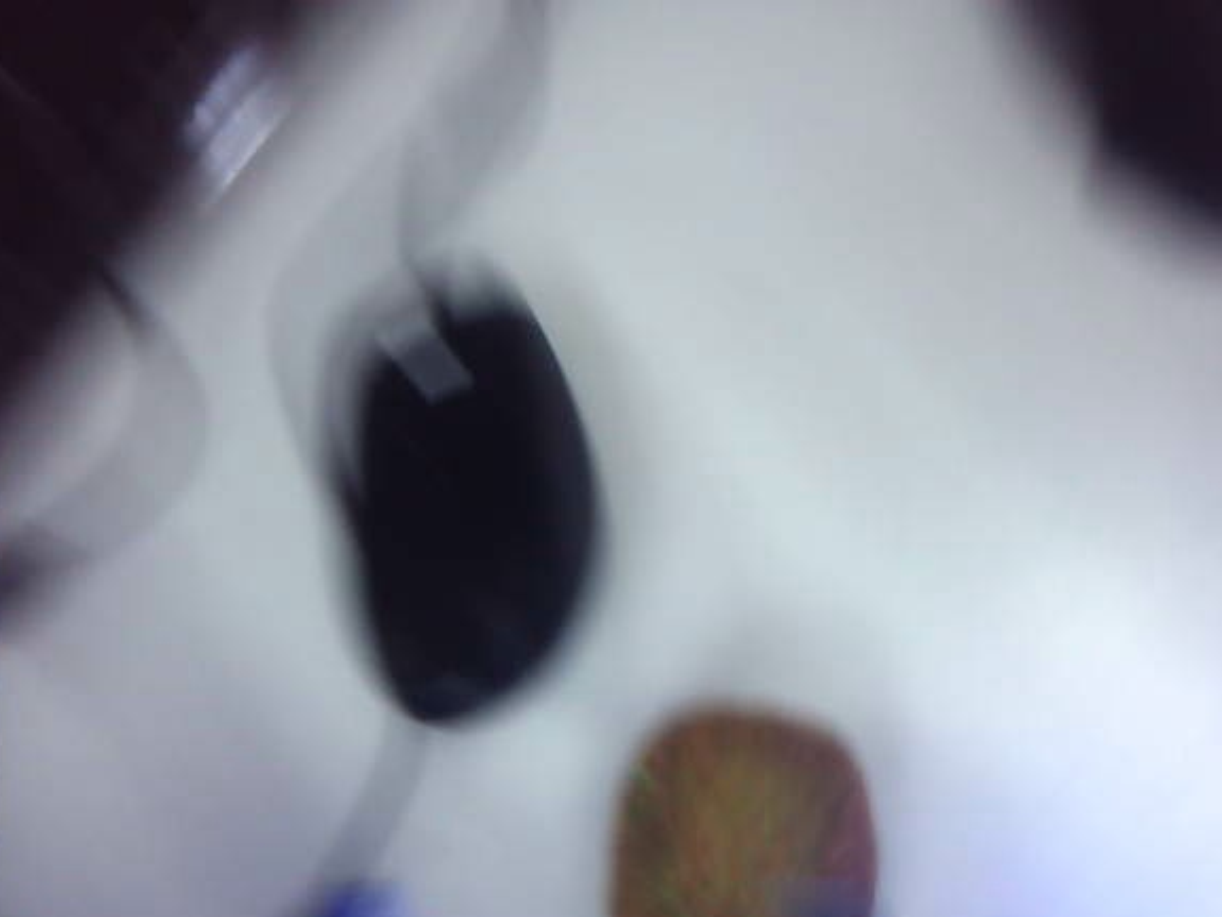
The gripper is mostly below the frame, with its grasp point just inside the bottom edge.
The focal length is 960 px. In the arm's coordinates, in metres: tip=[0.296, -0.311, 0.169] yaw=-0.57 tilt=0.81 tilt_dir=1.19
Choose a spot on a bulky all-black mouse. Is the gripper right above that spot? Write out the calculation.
Bulky all-black mouse: pixel (466, 488)
Spot straight below the gripper: (726, 844)
Error right in the image ≈ -0.058 m
Error up in the image ≈ 0.074 m
Image right, in the arm's axes = (cos(yaw), sin(yaw)) = (cos(-0.57), sin(-0.57)) = (0.842, -0.540)
Image up, in the arm's axes = (-sin(yaw), cos(yaw)) = (0.540, 0.842)
Move = error right × image right + error up × image up = -0.058 × (0.842, -0.540) + 0.074 × (0.540, 0.842) = (-0.009, 0.094) m
Goal = tip + move = (0.296, -0.311) + (-0.009, 0.094) = (0.287, -0.217) m
Length of the move = √((-0.009)² + 0.094²) = 0.094 m
Lined up (within 0.02 m)? 0.094 ≥ 0.02, so no
